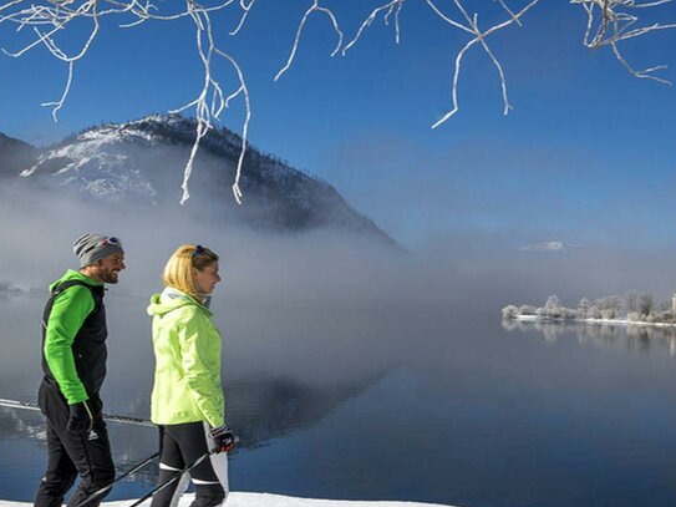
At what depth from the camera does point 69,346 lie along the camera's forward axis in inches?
155

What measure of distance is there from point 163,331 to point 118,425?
2262 cm

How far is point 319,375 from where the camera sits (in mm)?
47760

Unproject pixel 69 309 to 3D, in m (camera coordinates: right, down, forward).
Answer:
(-1.57, 0.33, 3.95)

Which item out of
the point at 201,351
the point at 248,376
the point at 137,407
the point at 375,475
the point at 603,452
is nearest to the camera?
the point at 201,351

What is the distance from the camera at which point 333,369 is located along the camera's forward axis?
52529 millimetres

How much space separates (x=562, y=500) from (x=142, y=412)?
1805cm

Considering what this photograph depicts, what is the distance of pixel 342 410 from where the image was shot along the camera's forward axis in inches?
1300

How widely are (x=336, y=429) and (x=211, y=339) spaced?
2506 centimetres

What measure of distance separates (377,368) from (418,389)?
41.7 feet

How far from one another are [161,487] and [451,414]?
29809mm

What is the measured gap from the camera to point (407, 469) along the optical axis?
826 inches

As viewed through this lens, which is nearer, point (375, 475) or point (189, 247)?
point (189, 247)

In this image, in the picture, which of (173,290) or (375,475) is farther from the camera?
(375,475)

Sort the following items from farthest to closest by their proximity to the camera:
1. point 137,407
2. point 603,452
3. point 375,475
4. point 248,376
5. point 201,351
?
1. point 248,376
2. point 137,407
3. point 603,452
4. point 375,475
5. point 201,351

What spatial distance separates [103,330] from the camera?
427cm

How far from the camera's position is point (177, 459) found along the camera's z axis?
12.9ft

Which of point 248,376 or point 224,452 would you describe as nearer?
point 224,452

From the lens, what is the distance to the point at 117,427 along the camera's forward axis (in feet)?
81.0

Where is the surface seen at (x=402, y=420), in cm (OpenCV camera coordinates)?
(280, 731, 3035)

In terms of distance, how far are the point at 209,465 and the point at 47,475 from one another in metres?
1.12

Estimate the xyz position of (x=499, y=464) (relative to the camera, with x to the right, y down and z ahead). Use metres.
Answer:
(5.08, 6.66, 22.05)

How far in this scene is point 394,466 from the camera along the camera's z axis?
2129 cm
